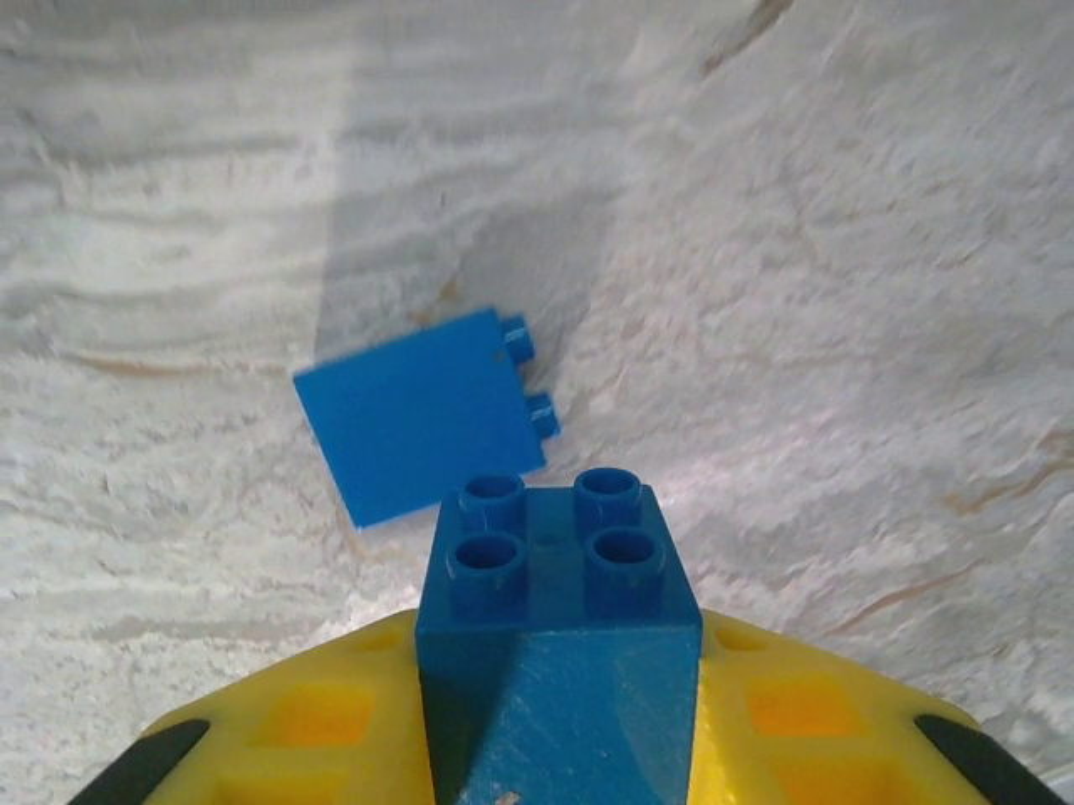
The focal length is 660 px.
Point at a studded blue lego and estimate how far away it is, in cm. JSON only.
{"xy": [557, 636], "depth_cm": 6.5}
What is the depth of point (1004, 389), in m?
0.147
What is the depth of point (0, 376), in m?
0.126
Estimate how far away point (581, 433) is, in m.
0.140
